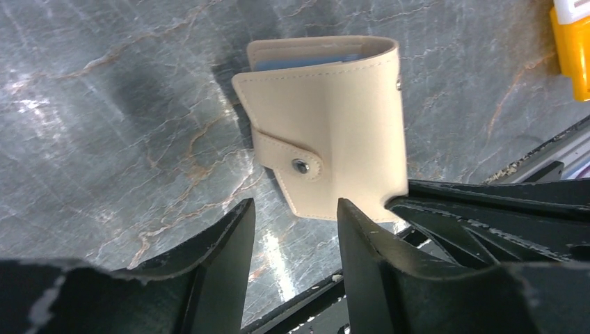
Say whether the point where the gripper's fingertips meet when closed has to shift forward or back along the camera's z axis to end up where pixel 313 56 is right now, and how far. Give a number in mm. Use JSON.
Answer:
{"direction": "back", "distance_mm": 18}

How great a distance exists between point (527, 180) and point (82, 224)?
1.554 ft

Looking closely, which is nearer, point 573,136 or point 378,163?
point 378,163

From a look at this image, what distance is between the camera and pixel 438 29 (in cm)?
22.7

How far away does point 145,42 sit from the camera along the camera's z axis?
0.138m

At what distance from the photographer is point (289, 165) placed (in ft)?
0.542

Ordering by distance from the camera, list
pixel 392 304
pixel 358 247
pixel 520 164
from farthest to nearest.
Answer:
1. pixel 520 164
2. pixel 358 247
3. pixel 392 304

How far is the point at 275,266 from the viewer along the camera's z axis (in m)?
0.226

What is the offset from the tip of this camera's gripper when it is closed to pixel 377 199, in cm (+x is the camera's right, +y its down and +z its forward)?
(4.4, -0.1, 1.5)

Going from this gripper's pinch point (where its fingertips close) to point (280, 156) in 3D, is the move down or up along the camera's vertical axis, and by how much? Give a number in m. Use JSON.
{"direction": "up", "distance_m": 0.025}

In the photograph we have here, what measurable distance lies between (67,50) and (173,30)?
0.044 m

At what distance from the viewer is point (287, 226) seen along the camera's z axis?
21.8 centimetres

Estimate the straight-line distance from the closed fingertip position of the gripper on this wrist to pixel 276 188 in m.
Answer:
0.055

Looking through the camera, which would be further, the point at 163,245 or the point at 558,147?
the point at 558,147

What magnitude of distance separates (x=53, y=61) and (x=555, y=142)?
0.536m

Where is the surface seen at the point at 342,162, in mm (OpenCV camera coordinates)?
(21, -3, 153)

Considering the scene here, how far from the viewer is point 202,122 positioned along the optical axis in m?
0.163

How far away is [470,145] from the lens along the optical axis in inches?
11.94

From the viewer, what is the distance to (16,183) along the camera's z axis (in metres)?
0.132

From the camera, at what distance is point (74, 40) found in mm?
125

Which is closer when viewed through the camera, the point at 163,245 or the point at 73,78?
the point at 73,78

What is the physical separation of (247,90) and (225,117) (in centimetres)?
2.7

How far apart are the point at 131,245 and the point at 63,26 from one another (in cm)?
11.0

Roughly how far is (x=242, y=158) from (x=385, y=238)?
0.111 meters

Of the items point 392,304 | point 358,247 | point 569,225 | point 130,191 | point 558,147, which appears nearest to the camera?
point 392,304

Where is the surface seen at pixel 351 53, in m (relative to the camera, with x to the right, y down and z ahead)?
(0.022, -0.048, 0.126)

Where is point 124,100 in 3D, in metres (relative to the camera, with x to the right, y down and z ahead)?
(-0.083, -0.032, 0.141)
